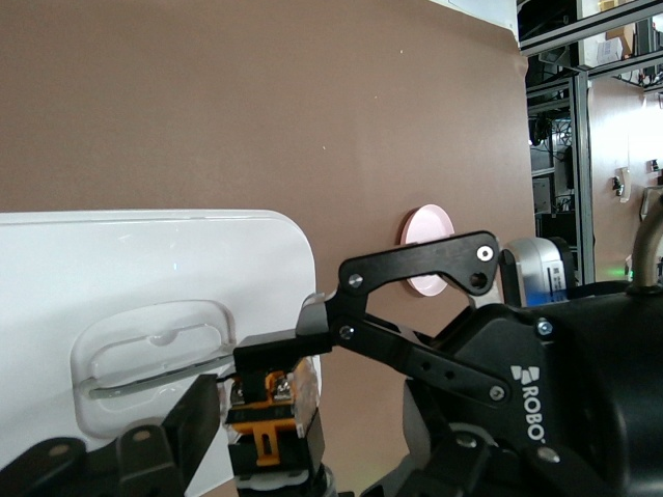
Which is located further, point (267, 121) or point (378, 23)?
point (378, 23)

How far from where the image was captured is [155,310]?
12.02 inches

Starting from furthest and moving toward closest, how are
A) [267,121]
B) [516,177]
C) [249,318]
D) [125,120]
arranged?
[516,177] > [267,121] > [125,120] > [249,318]

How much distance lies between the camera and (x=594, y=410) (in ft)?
0.396

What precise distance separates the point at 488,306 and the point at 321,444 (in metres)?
0.082

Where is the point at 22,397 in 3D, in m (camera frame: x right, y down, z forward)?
(-0.193, 0.093, 0.250)

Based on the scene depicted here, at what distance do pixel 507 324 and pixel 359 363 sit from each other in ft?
1.894

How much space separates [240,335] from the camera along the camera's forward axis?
1.165 feet

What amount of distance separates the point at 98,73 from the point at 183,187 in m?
0.140

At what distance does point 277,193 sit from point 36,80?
288 millimetres

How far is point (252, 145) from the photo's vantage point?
1.772 ft

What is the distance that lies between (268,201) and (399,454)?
558 mm

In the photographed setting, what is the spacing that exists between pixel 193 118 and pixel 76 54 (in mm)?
126

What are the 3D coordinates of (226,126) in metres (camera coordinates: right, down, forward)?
(-0.133, -0.156, 0.513)

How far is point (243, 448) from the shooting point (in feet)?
0.435

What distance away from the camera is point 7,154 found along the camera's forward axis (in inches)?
14.38

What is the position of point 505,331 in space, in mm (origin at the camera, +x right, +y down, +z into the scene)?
(62, 29, 141)

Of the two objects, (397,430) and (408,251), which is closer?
(408,251)

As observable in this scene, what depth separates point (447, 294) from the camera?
0.889 m

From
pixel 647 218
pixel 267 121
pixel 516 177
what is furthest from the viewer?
pixel 516 177

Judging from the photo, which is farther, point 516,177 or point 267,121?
point 516,177

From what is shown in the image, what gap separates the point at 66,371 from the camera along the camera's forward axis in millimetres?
266

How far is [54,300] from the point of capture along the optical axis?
26.1 centimetres
